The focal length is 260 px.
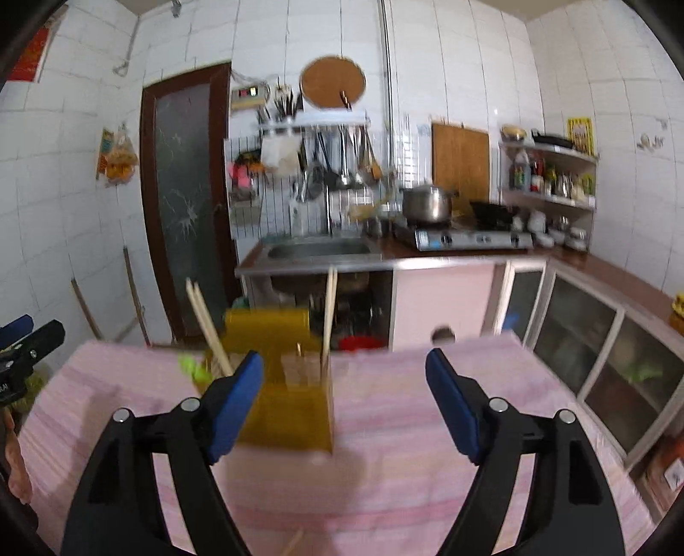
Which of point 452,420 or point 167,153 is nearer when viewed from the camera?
point 452,420

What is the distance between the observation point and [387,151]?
1.364 m

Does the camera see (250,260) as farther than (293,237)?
No

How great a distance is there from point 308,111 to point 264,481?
1547 millimetres

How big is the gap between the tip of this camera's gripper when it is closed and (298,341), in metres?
0.190

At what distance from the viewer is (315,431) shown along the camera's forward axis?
26.7 cm

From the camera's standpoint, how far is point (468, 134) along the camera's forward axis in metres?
1.360

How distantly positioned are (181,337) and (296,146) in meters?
1.571

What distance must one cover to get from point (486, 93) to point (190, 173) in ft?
6.591

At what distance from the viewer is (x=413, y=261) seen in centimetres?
100.9

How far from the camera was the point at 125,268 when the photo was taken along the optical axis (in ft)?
4.545

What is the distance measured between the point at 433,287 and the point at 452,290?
0.114 m

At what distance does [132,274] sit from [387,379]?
192.1 cm

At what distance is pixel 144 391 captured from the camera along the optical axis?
13.44 inches

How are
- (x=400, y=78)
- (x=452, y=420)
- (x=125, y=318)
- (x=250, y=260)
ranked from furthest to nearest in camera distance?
(x=125, y=318), (x=400, y=78), (x=250, y=260), (x=452, y=420)

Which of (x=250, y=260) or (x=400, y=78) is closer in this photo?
(x=250, y=260)

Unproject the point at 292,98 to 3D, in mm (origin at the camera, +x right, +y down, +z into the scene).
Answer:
(-278, -1005, 1182)

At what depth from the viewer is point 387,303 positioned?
1.125 m

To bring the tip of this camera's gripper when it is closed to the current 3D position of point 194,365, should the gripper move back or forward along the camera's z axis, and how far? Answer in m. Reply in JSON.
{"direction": "forward", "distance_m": 0.107}

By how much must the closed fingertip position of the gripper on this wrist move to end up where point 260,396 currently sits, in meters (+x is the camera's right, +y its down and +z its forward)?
(-0.087, 0.083, 0.115)

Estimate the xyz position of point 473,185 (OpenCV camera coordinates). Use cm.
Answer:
(84.7, -61.5, 147.8)

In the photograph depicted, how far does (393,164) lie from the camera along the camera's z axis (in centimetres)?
137.7

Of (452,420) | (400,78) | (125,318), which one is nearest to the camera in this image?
(452,420)

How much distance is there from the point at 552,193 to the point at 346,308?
60.82 inches

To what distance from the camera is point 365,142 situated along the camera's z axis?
1305 millimetres

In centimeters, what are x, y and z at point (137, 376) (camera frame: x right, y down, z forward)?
(-40.2, 18.6, 37.2)

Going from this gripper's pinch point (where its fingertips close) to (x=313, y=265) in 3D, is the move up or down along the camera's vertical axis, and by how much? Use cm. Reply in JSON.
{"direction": "up", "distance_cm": 9.2}
